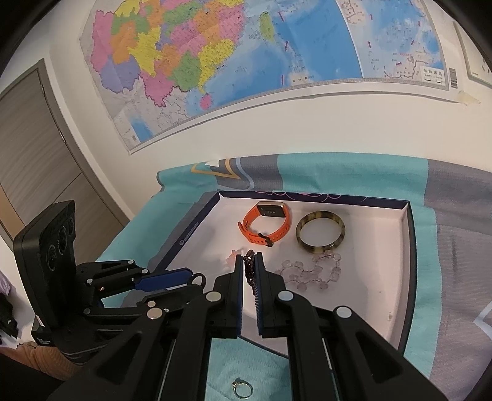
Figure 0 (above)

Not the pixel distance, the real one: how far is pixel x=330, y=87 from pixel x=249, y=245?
Approx. 24.7 cm
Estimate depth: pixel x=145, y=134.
Approx. 48.8 cm
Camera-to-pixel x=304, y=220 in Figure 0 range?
Approx. 23.7 cm
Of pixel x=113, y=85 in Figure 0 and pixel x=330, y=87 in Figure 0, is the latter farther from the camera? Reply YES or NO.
NO
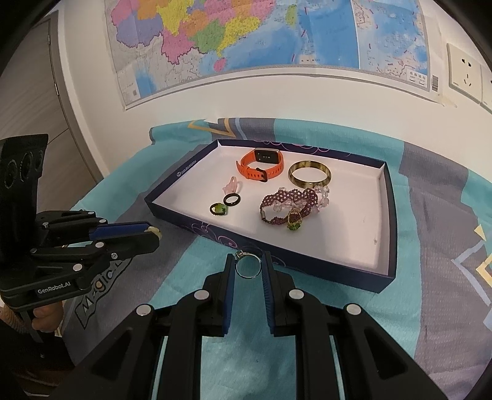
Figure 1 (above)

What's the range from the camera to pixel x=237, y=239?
Approx. 17.3 cm
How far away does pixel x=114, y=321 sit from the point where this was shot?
Approx. 14.0 cm
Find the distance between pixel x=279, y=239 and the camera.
Approx. 19.1 cm
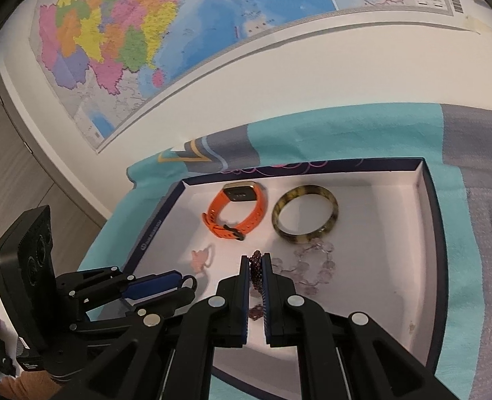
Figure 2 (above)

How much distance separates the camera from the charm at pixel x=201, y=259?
Approx. 20.3 cm
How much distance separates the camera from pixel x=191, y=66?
Approx. 24.4 cm
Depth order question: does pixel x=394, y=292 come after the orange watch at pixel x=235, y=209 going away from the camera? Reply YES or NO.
NO
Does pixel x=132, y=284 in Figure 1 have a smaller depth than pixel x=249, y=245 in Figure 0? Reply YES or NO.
YES
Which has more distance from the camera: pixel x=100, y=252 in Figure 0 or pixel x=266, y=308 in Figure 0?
Pixel x=100, y=252 in Figure 0
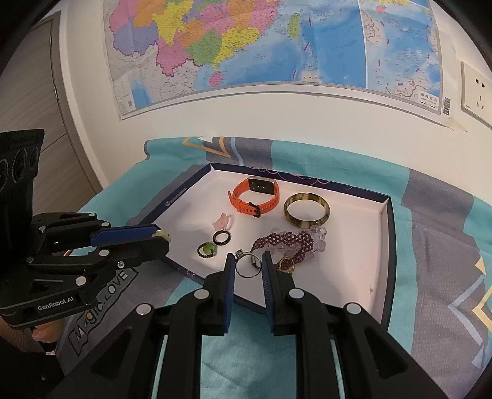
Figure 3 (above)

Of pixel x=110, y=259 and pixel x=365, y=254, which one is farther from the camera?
Pixel x=365, y=254
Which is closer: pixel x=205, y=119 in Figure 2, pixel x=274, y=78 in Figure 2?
Pixel x=274, y=78 in Figure 2
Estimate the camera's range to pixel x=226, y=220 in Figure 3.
Approx. 24.5 cm
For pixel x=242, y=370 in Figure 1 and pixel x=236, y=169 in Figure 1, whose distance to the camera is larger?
Pixel x=236, y=169 in Figure 1
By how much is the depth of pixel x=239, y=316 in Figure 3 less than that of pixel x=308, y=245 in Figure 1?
2.4 cm
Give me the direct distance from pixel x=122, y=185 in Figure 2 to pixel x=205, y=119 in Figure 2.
Approx. 58.7 cm
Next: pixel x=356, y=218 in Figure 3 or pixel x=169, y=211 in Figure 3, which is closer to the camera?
Pixel x=356, y=218 in Figure 3
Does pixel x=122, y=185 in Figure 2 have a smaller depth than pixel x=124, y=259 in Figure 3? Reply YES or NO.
NO
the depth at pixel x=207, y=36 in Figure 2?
Approx. 20.0 cm
